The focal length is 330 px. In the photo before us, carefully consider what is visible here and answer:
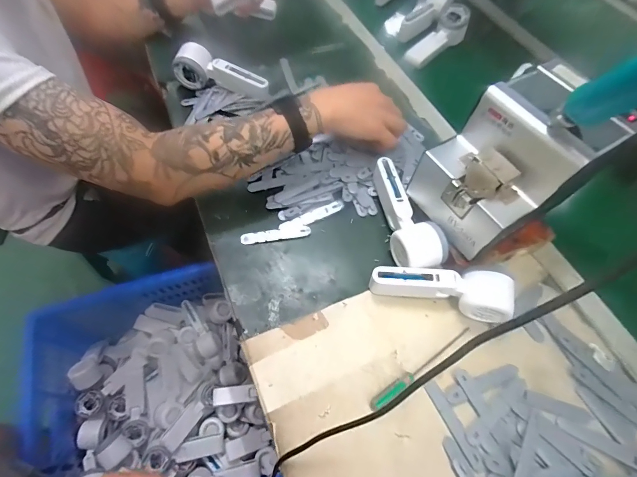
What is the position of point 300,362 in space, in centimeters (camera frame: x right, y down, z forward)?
(-2.0, 13.7, 36.6)

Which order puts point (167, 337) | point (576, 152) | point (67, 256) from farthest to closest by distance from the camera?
1. point (67, 256)
2. point (167, 337)
3. point (576, 152)

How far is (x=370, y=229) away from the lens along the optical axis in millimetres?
469

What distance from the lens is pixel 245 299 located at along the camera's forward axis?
412mm

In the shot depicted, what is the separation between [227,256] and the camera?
431 mm

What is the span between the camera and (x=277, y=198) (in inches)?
18.59

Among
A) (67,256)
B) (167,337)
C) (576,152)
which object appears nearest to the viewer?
(576,152)

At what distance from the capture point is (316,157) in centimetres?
49.4

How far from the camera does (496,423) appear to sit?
0.350 m

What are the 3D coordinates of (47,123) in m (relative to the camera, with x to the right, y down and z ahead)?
(-0.270, -0.114, 0.330)

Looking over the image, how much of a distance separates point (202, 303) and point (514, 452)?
74.8 cm

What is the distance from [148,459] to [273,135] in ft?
2.336

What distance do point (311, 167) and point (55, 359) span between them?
26.45 inches

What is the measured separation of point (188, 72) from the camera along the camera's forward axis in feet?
1.817

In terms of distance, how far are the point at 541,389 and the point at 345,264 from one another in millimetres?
263

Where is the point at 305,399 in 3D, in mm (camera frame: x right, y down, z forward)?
(-13, 172, 354)

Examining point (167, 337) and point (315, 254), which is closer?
point (315, 254)

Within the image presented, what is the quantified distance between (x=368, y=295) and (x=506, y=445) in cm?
20.6

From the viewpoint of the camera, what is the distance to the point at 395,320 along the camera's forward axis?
406 mm

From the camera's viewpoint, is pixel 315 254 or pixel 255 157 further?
pixel 315 254

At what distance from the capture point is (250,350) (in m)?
0.377

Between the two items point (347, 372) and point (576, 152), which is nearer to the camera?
point (576, 152)

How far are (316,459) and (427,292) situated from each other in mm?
220
